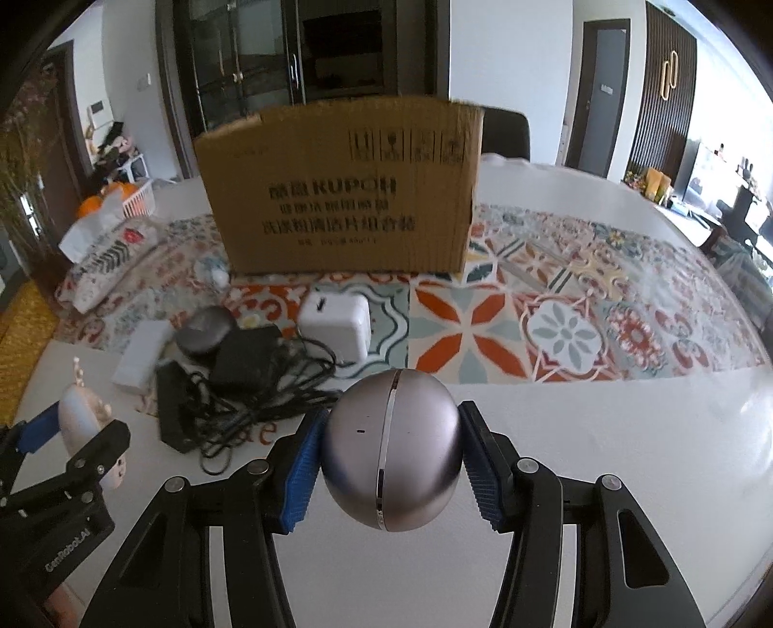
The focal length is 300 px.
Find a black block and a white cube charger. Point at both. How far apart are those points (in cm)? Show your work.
Black block: at (174, 411), depth ≈ 15.5 cm
White cube charger: at (334, 323), depth ≈ 18.2 cm
Gap across the image ≈ 12.3 cm
Depth gap = 18.2 − 15.5 = 2.7 cm
Straight-line distance = √(gap across the image² + depth gap²) = √(12.3² + 2.7²) = 12.6 cm
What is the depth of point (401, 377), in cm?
10.8
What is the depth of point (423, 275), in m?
0.274
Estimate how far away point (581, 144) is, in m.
2.478
